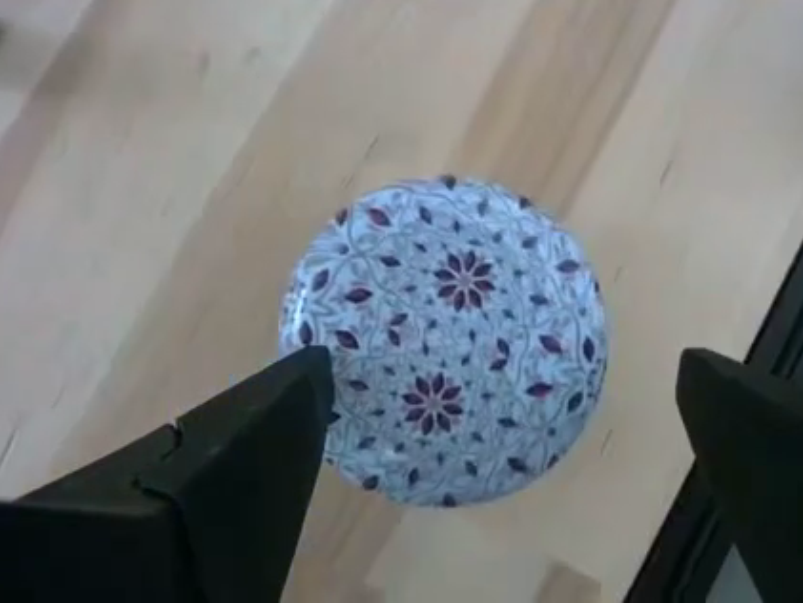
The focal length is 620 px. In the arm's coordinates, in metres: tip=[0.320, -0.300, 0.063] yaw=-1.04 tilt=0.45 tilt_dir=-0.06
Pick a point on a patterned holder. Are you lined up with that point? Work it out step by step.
Patterned holder: pixel (447, 340)
Going straight down, the gripper lands at: (497, 369)
Gap right in the image ≈ -0.009 m
Gap up in the image ≈ 0.006 m
Image right, in the arm's axes = (cos(yaw), sin(yaw)) = (cos(-1.04), sin(-1.04)) = (0.506, -0.862)
Image up, in the arm's axes = (-sin(yaw), cos(yaw)) = (0.862, 0.506)
Move = gap right · image right + gap up · image up = -0.009 · (0.506, -0.862) + 0.006 · (0.862, 0.506) = (0.001, 0.011) m
New position = tip + move = (0.320, -0.300) + (0.001, 0.011) = (0.321, -0.289) m
Distance to move = √(0.001² + 0.011²) = 0.011 m
Lined up (within 0.02 m)? 0.011 < 0.02, so yes
